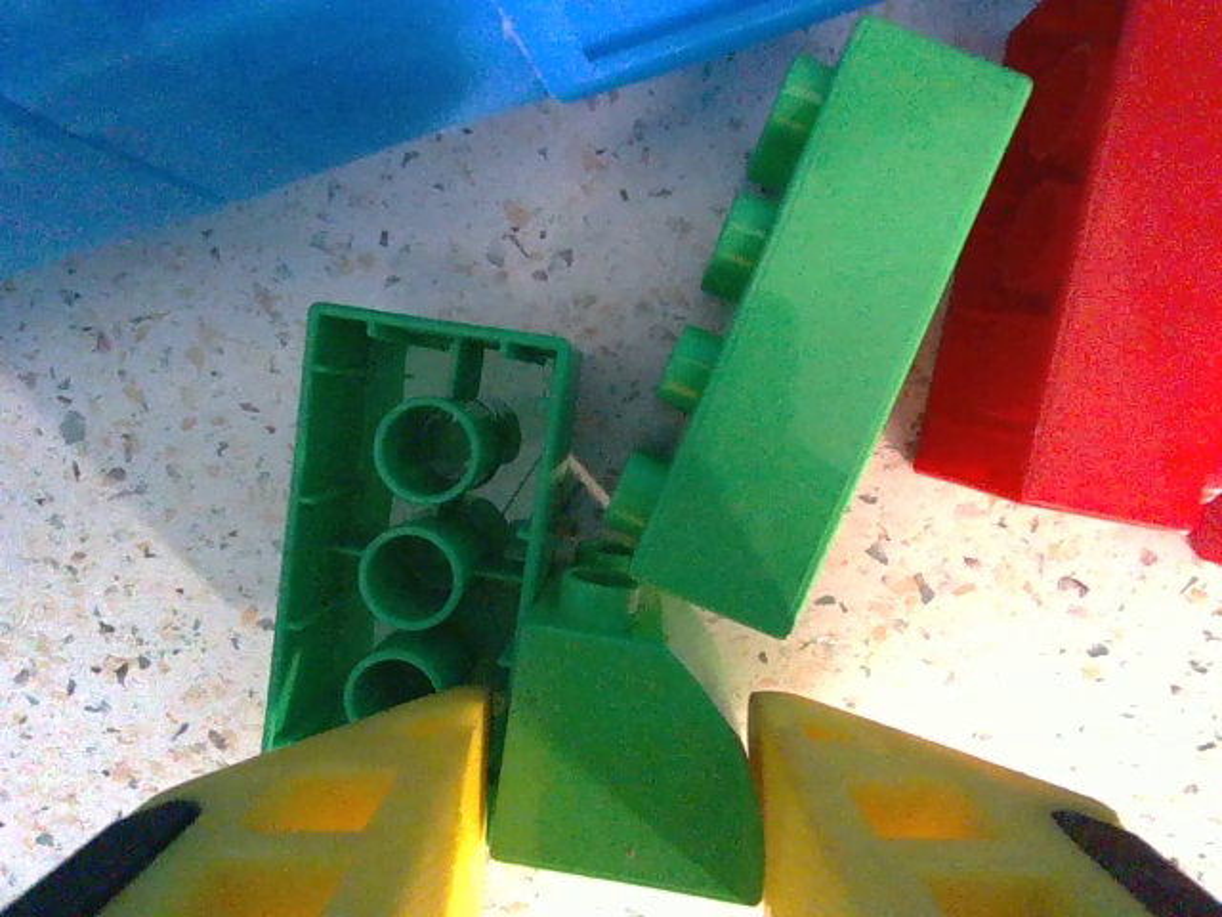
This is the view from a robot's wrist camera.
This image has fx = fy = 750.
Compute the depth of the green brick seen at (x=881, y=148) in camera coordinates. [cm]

7.5 cm

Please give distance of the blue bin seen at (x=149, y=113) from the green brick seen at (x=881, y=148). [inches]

2.7 in

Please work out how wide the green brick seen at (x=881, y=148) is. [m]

0.024 m

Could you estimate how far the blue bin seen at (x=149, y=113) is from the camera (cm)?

6.2 cm

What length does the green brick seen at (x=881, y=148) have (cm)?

6.3 cm

